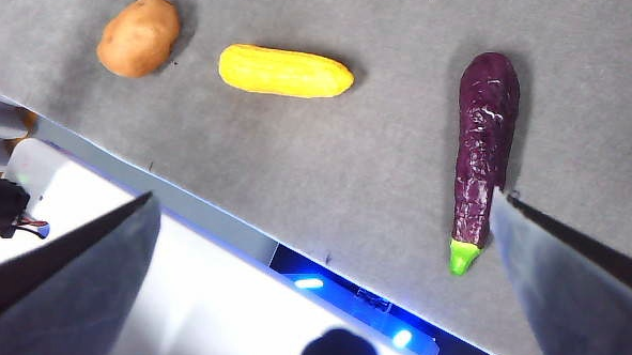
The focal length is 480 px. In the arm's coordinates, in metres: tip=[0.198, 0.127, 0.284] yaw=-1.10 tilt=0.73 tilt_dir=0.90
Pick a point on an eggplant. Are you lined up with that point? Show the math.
Eggplant: pixel (489, 85)
Where the gripper would land if it went straight down: (450, 236)
Error right in the image ≈ 0.040 m
Error up in the image ≈ 0.107 m
Image right, in the arm's axes = (cos(yaw), sin(yaw)) = (cos(-1.10), sin(-1.10)) = (0.454, -0.891)
Image up, in the arm's axes = (-sin(yaw), cos(yaw)) = (0.891, 0.454)
Move = error right * image right + error up * image up = 0.040 * (0.454, -0.891) + 0.107 * (0.891, 0.454) = (0.113, 0.013) m
Goal = tip + move = (0.198, 0.127) + (0.113, 0.013) = (0.311, 0.140) m
Distance to move = sqrt(0.113^2 + 0.013^2) = 0.114 m
Lined up (within 0.02 m)? 0.114 >= 0.02, so no
